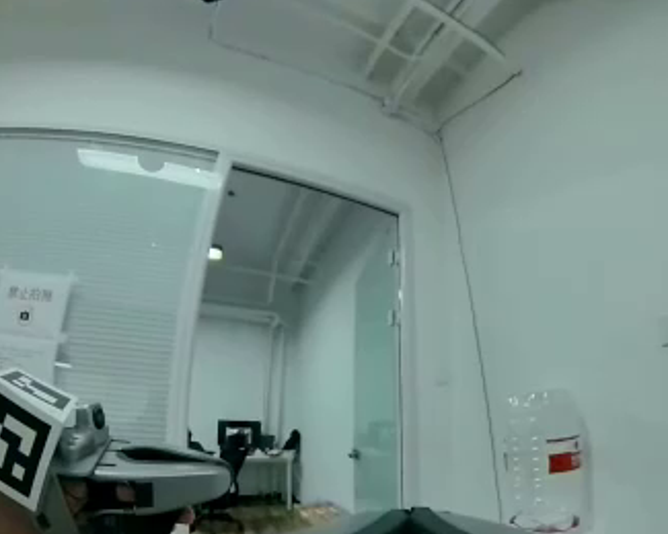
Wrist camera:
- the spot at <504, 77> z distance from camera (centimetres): 162
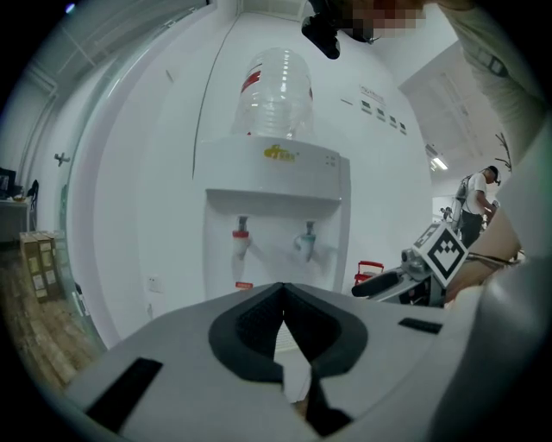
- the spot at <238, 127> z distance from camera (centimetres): 46
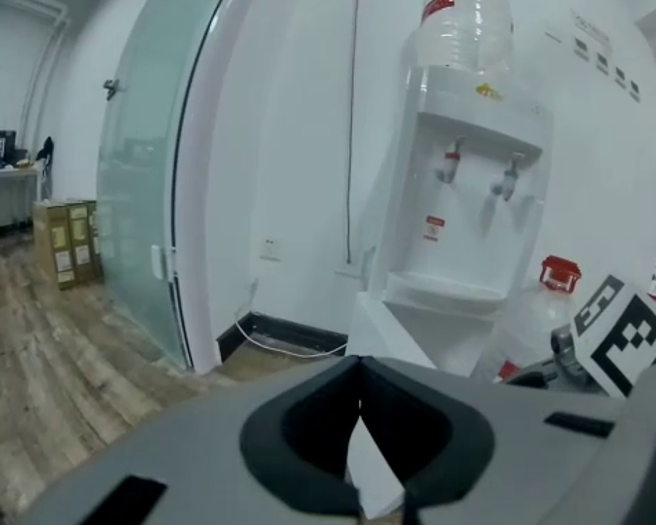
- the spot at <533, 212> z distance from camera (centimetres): 28
